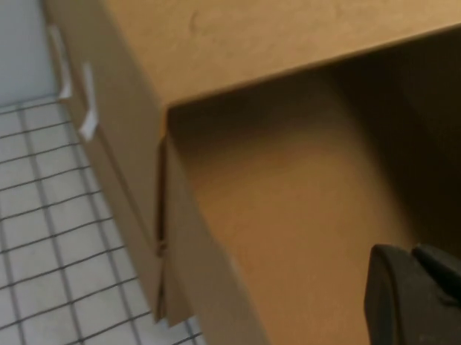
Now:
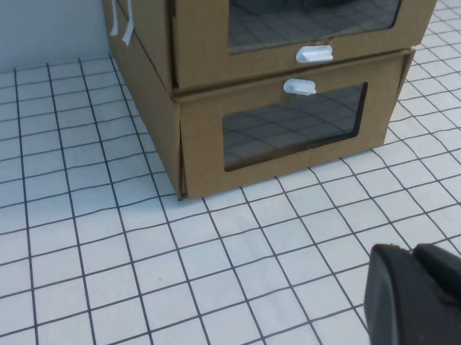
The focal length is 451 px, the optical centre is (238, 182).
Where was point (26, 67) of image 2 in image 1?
out of view
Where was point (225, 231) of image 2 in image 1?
out of view
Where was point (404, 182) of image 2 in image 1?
hidden
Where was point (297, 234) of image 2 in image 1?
out of view
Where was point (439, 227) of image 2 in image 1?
hidden
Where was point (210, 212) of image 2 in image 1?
[194, 339]
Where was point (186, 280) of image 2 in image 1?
out of view
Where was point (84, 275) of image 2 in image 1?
out of view
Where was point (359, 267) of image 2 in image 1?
out of view
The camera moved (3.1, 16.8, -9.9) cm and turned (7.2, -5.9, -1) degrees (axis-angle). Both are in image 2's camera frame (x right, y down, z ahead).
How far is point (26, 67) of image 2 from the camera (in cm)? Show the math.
Match in image 1: out of view, so can't triangulate
Estimated depth ≈ 69.9 cm
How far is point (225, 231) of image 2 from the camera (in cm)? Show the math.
Match in image 1: out of view, so can't triangulate
Estimated depth ≈ 49.4 cm
